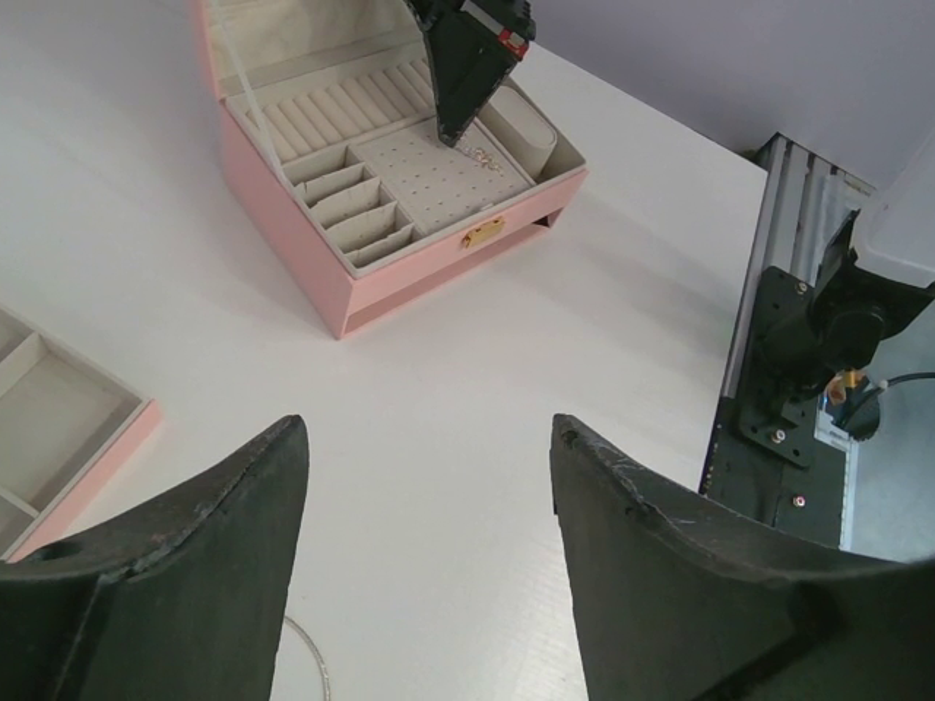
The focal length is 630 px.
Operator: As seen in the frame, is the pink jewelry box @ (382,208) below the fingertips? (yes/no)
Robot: No.
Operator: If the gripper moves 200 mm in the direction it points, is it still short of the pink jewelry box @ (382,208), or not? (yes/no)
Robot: Yes.
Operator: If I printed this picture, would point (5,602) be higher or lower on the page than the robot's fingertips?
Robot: Lower.
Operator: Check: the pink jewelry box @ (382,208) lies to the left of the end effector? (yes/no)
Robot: Yes.
